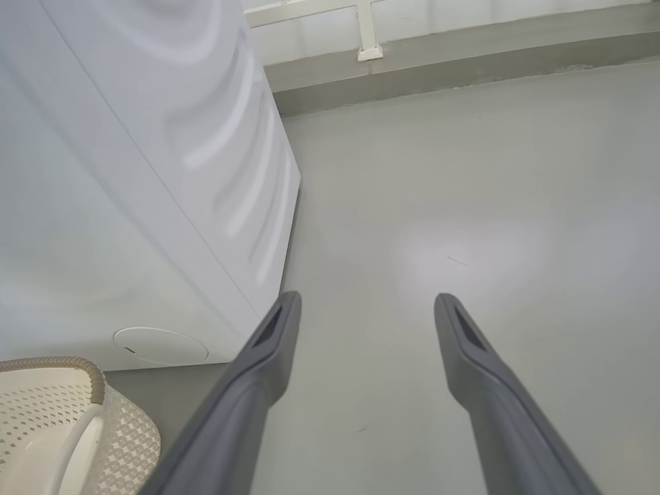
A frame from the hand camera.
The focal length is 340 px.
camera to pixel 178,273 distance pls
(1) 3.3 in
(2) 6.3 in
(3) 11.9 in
3
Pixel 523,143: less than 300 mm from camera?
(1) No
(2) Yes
1
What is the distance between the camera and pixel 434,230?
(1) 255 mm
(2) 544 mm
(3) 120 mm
2
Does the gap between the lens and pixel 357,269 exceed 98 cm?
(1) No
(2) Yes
1
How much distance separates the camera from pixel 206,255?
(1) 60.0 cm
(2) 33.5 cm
2
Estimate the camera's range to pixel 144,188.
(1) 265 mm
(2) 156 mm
1
